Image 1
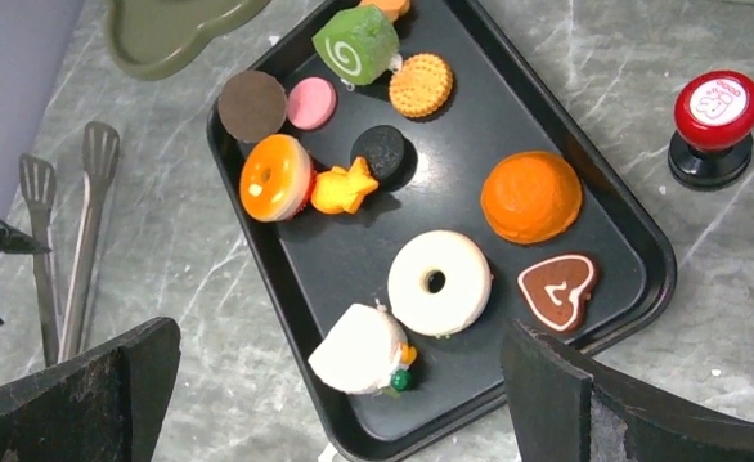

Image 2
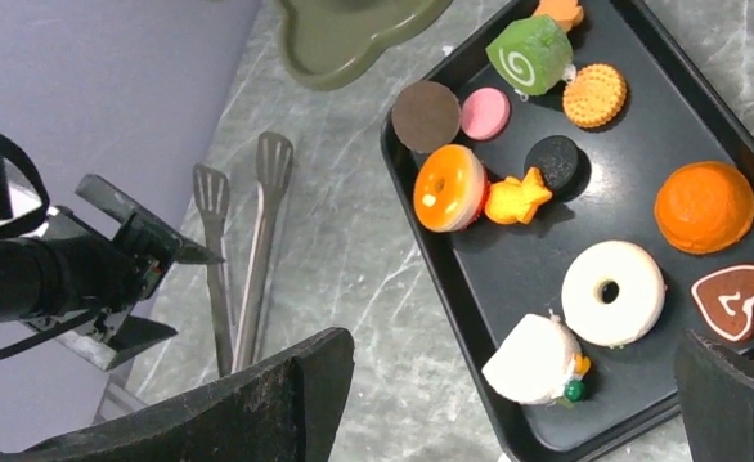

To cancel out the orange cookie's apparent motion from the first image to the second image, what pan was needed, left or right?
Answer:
right
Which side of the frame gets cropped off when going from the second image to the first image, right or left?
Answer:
left
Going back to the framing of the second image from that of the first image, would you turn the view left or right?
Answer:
left
